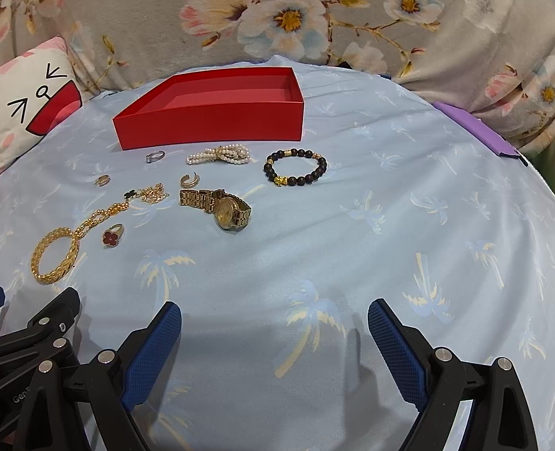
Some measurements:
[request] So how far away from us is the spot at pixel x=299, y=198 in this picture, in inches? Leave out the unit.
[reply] 8.1
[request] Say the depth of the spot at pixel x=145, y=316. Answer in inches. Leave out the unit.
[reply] 4.9
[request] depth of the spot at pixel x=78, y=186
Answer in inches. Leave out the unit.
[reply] 8.8
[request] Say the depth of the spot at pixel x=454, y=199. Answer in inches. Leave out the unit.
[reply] 8.6
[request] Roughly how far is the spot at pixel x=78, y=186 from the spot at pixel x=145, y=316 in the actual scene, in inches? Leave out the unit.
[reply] 8.4
